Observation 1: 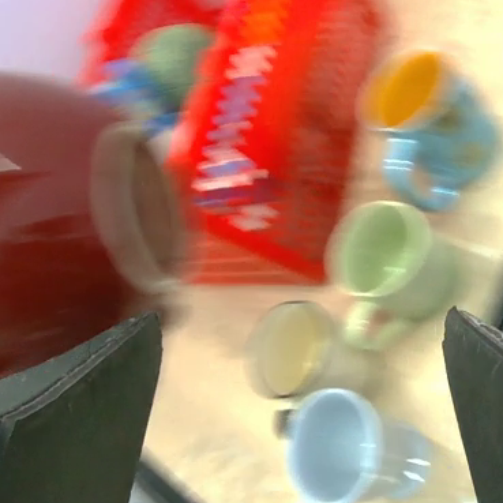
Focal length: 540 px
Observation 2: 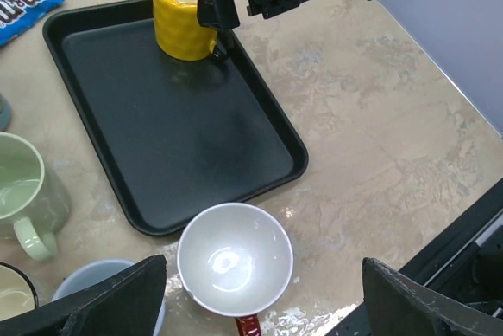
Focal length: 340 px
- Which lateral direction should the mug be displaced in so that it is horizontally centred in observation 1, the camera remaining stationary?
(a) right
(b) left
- (b)
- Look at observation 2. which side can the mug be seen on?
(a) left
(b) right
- (a)
